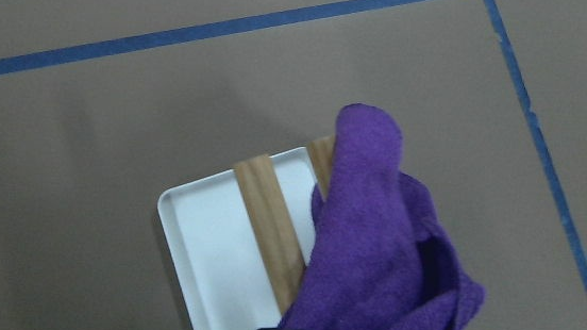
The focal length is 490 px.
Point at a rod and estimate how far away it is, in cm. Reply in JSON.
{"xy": [268, 228], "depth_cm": 21.9}
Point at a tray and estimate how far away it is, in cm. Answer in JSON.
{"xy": [208, 250], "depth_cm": 30.4}
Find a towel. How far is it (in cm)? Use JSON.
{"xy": [374, 260], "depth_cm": 19.6}
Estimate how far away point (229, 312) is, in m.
0.298
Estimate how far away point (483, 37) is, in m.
0.377
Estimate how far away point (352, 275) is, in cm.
19.3
